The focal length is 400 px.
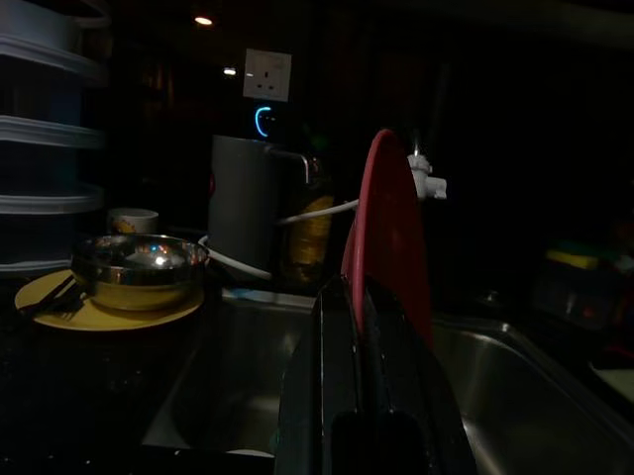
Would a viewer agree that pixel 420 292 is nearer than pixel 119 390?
Yes

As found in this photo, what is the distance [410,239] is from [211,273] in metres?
0.51

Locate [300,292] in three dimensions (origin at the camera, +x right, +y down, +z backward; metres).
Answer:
(-0.029, 0.111, -0.693)

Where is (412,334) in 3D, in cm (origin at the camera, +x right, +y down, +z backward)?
(1.9, 2.2, -8.2)

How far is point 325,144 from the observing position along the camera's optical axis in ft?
2.25

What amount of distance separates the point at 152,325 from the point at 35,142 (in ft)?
0.96

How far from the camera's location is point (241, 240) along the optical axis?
0.66m

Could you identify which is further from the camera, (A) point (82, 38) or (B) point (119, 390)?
(A) point (82, 38)

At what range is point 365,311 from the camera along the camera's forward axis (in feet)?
0.30

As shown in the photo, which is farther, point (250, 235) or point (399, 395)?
point (250, 235)

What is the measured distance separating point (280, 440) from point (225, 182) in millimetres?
599

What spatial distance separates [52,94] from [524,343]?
2.755ft

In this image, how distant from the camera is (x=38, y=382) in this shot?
0.35 meters

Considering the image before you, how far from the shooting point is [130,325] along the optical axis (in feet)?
1.50

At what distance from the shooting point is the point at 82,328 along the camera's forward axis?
1.425ft

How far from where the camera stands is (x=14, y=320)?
1.441 ft

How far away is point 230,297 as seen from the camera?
2.144 feet
